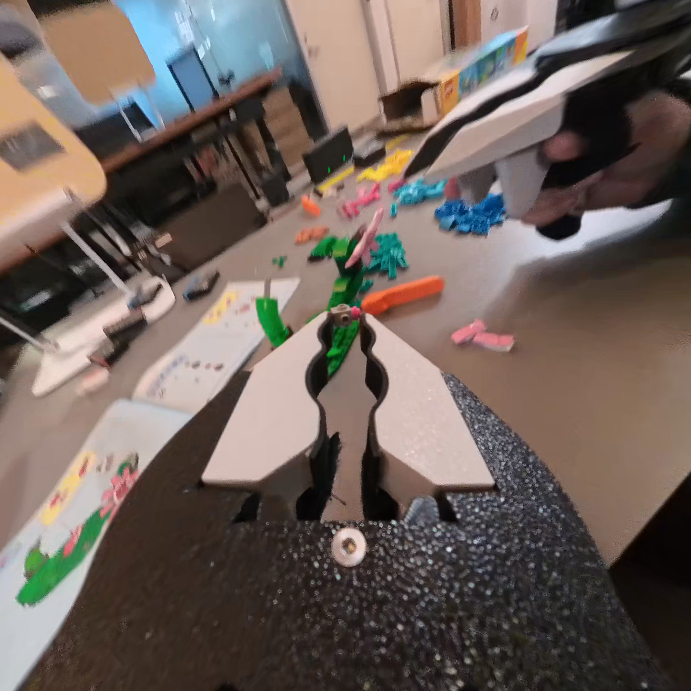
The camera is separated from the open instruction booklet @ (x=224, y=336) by 33.1 centimeters.
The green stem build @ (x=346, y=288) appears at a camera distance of 28.2 centimeters.
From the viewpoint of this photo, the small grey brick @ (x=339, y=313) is 14.6 centimeters away.
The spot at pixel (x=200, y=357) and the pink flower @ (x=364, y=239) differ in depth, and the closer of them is the pink flower @ (x=364, y=239).
